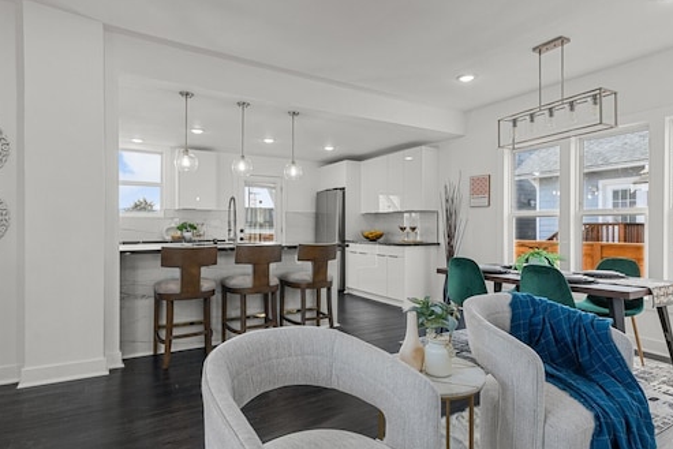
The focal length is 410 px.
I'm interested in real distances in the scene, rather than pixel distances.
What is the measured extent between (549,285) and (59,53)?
3779 mm

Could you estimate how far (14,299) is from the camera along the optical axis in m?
2.96

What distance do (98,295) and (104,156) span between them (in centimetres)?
105

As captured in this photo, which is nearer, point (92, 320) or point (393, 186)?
point (92, 320)

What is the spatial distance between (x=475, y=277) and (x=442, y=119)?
2.45 metres

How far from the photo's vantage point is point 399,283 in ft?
18.9

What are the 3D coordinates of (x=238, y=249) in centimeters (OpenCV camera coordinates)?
(-85, 21, 358)

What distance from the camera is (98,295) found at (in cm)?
308

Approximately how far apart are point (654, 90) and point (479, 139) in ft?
6.26

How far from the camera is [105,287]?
3.18 meters

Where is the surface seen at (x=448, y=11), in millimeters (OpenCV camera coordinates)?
(787, -1492, 2874)

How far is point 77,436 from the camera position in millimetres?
2189

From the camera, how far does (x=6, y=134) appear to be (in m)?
2.91

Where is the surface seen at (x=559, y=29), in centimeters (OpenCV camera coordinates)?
(170, -149, 312)

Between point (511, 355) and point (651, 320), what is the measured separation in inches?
119

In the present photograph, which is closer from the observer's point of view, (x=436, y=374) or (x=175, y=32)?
(x=436, y=374)

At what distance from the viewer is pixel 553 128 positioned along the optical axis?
323 cm

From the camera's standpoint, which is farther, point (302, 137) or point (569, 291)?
point (302, 137)

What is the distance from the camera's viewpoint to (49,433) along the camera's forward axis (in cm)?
222

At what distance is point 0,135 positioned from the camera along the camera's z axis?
9.46ft

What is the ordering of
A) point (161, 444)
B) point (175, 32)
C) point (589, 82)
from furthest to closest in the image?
point (589, 82), point (175, 32), point (161, 444)

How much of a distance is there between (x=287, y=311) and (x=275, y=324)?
18 cm

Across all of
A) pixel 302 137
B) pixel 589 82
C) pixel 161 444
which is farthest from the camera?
pixel 302 137
